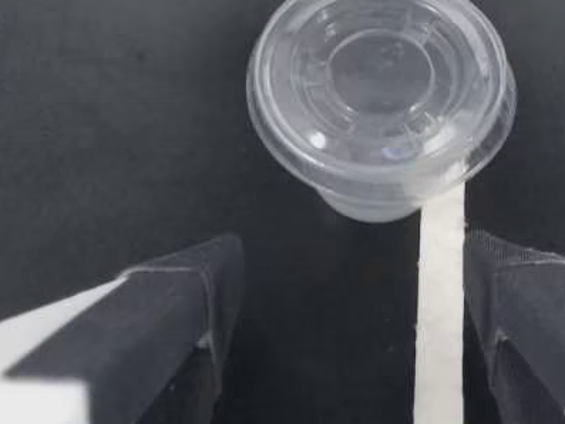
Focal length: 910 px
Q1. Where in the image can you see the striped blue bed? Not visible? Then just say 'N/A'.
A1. N/A

Q2. Point to the cup. Not visible? Then just say 'N/A'.
A2. 379,88

Q3. distance camera the surface at 474,202
Use cm.
A3. About 18.3 centimeters.

